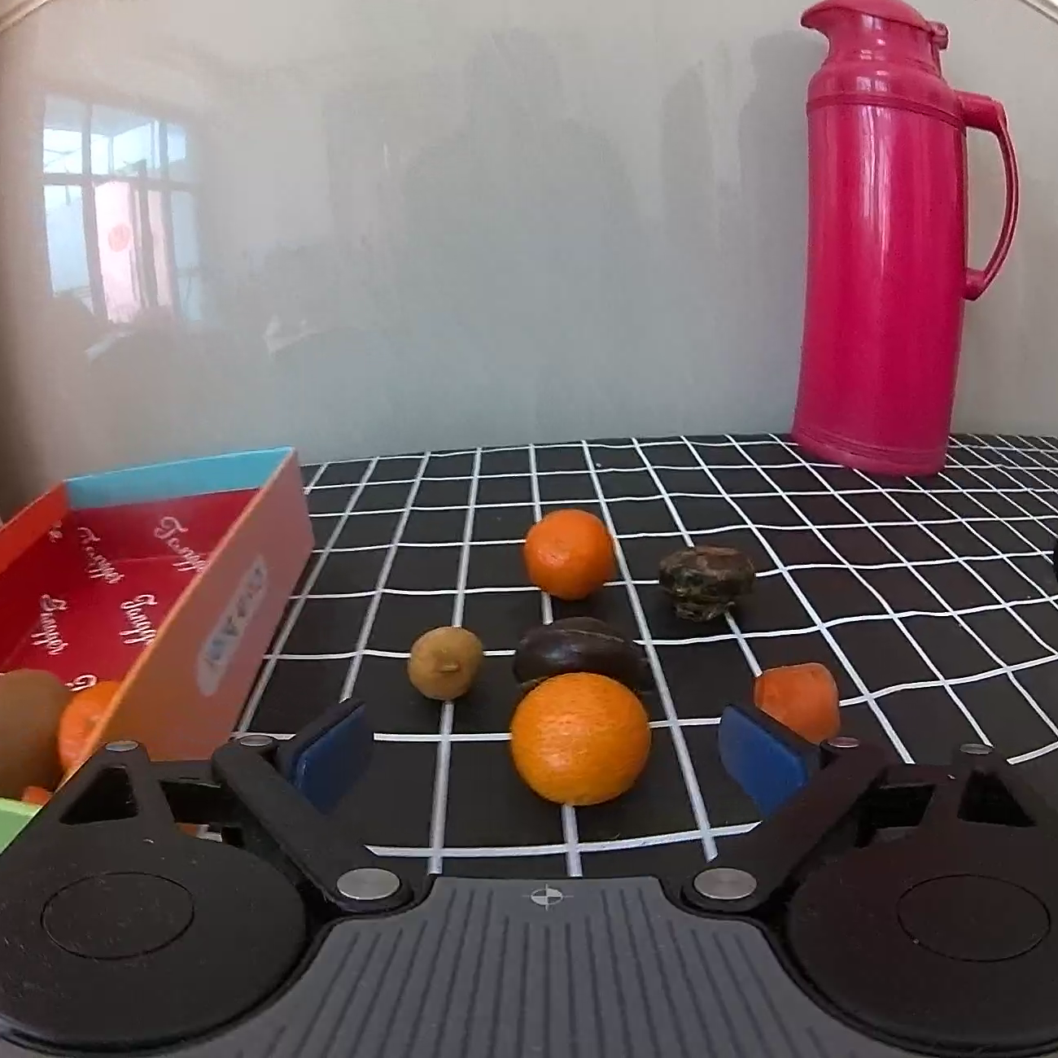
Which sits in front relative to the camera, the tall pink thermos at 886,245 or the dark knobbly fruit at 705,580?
the dark knobbly fruit
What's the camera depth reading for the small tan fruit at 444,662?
20.5 centimetres
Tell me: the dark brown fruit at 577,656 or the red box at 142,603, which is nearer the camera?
the dark brown fruit
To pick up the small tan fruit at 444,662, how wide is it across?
2.4 centimetres
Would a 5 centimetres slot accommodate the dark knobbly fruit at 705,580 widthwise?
yes
